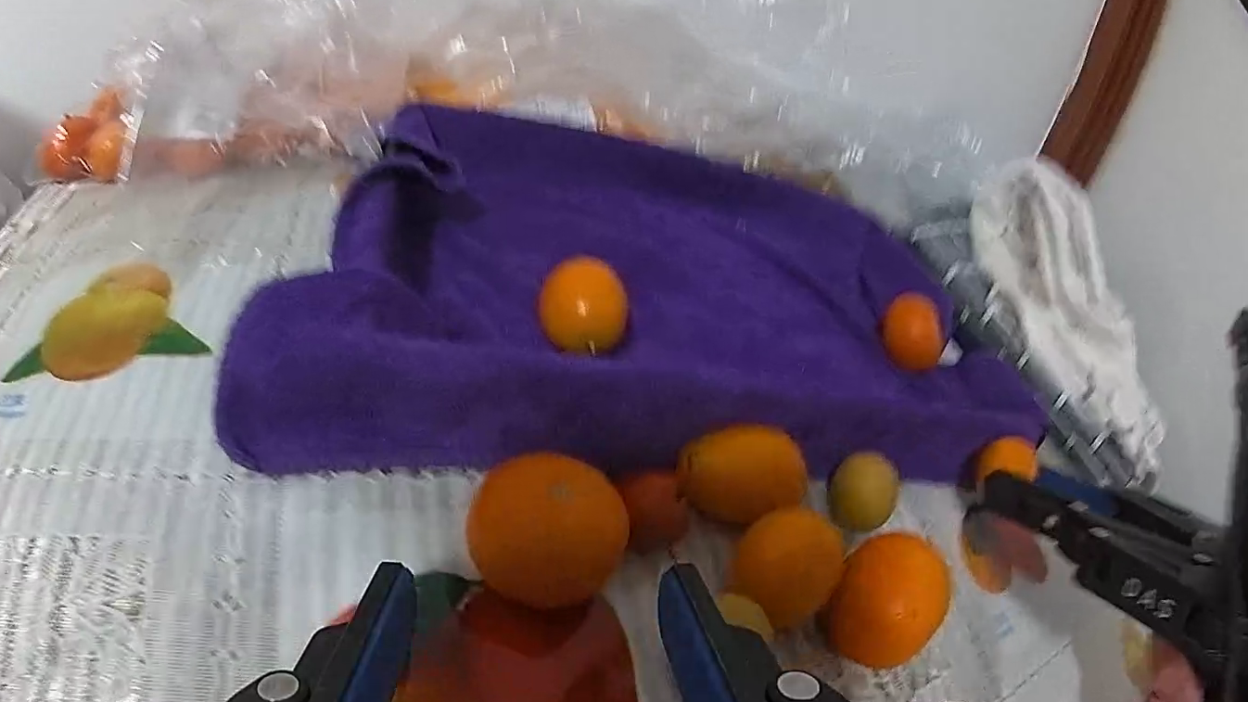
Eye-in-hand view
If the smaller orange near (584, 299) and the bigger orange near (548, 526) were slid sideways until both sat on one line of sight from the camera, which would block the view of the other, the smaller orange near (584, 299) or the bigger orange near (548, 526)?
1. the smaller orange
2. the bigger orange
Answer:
2.
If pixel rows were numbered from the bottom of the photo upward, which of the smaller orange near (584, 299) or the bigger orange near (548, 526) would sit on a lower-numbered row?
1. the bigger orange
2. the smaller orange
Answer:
1.
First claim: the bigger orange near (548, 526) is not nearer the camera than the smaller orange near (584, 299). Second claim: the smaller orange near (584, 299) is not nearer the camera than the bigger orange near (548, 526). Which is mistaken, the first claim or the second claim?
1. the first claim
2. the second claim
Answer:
1.
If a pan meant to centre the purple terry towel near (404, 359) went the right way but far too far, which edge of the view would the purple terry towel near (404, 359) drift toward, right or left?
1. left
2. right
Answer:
2.
